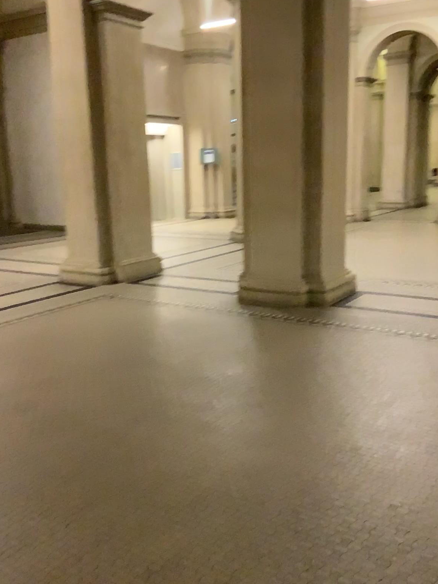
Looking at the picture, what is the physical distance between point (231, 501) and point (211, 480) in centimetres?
19

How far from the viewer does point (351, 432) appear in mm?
3144

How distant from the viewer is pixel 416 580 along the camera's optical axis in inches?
79.5

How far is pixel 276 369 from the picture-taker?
4.12 meters

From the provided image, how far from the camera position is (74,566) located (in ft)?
7.03

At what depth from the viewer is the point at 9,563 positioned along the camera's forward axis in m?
2.17

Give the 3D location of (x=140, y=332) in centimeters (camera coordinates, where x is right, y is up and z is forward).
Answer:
(-64, -34, 497)

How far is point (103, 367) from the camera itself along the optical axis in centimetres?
422

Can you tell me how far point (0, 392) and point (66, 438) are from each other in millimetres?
888

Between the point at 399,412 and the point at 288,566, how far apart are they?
4.93ft

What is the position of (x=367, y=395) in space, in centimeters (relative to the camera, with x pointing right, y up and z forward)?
(89, -62, 364)

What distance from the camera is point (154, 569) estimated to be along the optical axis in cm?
211

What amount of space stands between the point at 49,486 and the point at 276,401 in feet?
4.71

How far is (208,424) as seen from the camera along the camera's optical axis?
3.29 meters

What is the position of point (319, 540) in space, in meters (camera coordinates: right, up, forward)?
(0.37, -0.92, 2.24)

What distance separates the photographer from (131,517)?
2.42 meters
